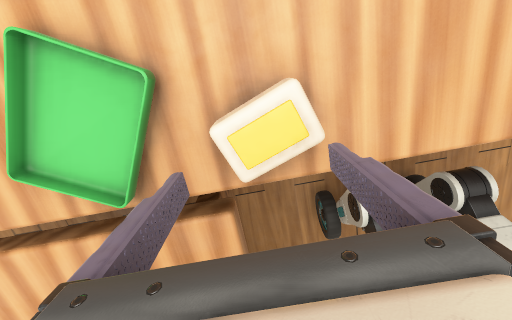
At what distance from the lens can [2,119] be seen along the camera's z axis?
26.0 cm

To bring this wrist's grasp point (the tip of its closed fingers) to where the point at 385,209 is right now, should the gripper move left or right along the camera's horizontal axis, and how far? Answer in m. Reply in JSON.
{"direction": "right", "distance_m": 0.064}

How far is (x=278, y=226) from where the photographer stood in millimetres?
1170

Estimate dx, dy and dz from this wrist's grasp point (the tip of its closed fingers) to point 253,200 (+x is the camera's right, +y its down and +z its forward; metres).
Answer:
(-0.013, 0.184, 0.909)

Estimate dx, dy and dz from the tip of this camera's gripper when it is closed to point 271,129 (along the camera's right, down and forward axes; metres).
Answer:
(0.014, -0.038, 0.012)

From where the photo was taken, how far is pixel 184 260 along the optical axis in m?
0.331

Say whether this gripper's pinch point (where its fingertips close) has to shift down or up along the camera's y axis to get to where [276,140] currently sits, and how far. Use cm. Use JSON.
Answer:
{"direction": "up", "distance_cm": 2.8}

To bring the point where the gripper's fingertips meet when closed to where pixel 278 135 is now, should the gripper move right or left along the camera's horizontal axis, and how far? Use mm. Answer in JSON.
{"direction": "right", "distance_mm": 21}

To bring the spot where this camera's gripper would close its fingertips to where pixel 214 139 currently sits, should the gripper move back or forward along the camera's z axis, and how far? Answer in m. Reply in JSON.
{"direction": "forward", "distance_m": 0.020}

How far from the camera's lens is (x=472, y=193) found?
0.631m

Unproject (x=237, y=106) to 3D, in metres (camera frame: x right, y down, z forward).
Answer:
(-0.021, -0.060, 0.260)

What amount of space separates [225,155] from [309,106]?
9.4 cm

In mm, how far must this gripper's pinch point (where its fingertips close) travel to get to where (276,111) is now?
57

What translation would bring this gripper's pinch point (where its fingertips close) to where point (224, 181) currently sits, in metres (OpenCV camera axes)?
(-0.040, 0.017, 0.083)

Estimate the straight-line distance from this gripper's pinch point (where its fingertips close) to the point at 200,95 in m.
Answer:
0.111

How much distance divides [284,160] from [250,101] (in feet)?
0.222

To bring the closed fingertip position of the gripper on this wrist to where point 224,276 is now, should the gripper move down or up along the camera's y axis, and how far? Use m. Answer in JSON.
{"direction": "down", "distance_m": 0.025}

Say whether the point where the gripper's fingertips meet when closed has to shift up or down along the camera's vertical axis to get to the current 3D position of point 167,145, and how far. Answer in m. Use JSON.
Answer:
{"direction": "up", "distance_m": 0.026}

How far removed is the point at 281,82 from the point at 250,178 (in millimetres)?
100

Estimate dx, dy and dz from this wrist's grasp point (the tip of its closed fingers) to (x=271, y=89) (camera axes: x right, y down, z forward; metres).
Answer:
(0.014, -0.075, 0.011)
